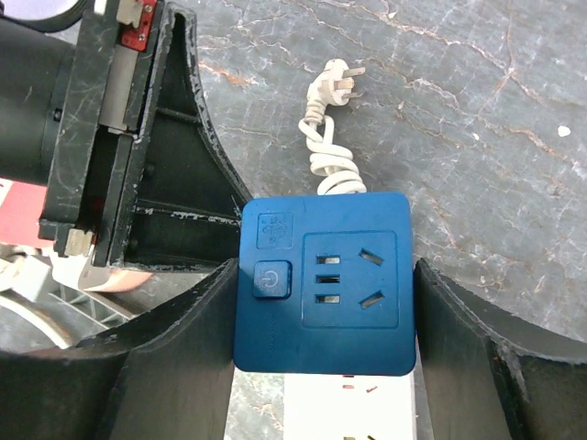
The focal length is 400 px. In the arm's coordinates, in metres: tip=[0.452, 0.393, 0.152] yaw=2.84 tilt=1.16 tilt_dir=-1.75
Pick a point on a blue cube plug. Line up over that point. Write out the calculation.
Blue cube plug: pixel (325, 323)
Spot straight below the gripper: (328, 265)
Offset right in the image ≈ 0.004 m
Offset up in the image ≈ -0.021 m
Image right, in the arm's axes = (cos(yaw), sin(yaw)) = (cos(2.84), sin(2.84)) = (-0.955, 0.297)
Image up, in the arm's axes = (-sin(yaw), cos(yaw)) = (-0.297, -0.955)
Move = offset right · image right + offset up · image up = 0.004 · (-0.955, 0.297) + (-0.021) · (-0.297, -0.955) = (0.002, 0.021) m
Goal = tip + move = (0.452, 0.393) + (0.002, 0.021) = (0.454, 0.414) m
Distance to move = √(0.002² + 0.021²) = 0.021 m
Lined up before moving (within 0.02 m)? 0.021 ≥ 0.02, so no
